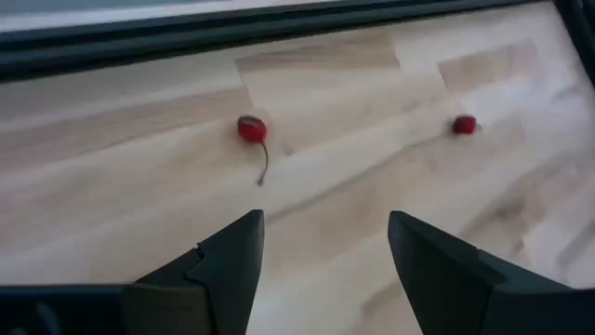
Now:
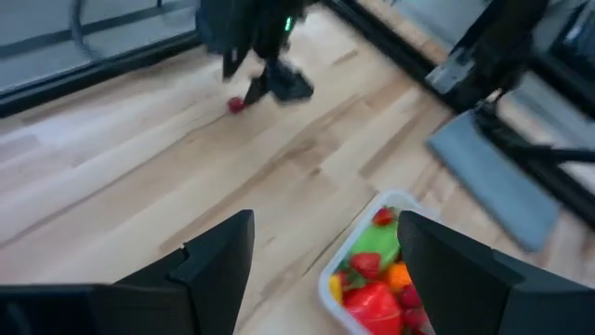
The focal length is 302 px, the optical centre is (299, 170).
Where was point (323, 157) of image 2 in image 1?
[527, 228]
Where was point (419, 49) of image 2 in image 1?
out of view
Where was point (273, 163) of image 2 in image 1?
[483, 219]
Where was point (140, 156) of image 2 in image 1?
[357, 164]
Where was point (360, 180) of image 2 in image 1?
[555, 269]
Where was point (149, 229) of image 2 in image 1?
[354, 274]
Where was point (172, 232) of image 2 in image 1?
[377, 285]
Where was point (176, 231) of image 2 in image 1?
[380, 285]
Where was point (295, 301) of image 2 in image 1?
out of view
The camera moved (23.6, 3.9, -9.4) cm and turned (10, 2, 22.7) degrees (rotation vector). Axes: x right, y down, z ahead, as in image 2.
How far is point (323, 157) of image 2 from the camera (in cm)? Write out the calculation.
Match in image 1: (527, 228)
Lens distortion: small
Corrected for the turn = (527, 228) rotated by (-10, -2, -22.7) degrees = (531, 189)
Shift in x = 531 - 323 = 208 px
Pixels from centre = 531 - 299 = 232 px
Depth = (focal length * move right - pixels from centre * move ahead) / shift = (302 * 23.6 - 232 * (-9.4)) / 208 = (7127.2 - (-2180.8)) / 208 = 9308 / 208 = 44.8 cm
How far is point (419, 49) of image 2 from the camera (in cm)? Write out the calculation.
Match in image 1: out of view, so can't triangulate
Depth ~ 64.2 cm
